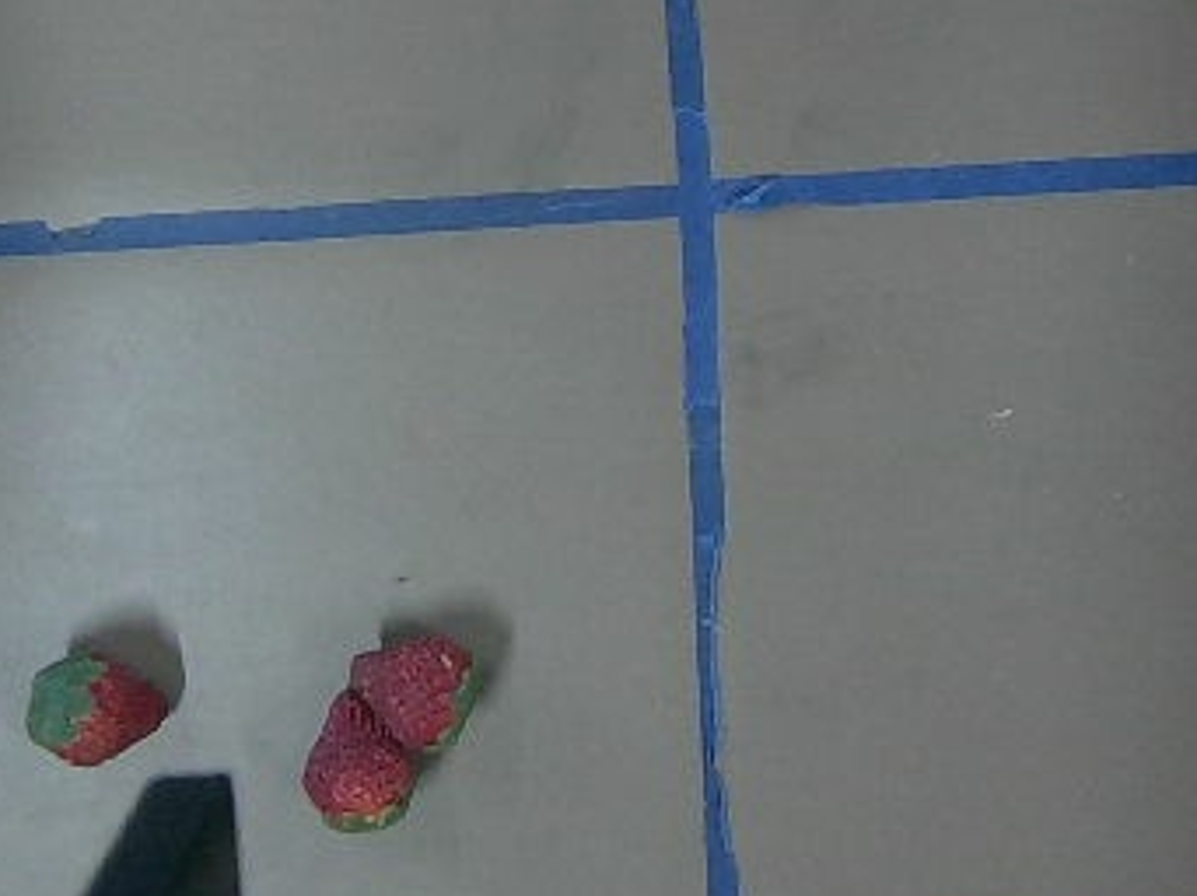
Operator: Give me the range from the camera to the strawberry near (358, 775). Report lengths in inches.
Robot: 18.3in.
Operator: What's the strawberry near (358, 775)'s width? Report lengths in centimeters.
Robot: 3.1cm.
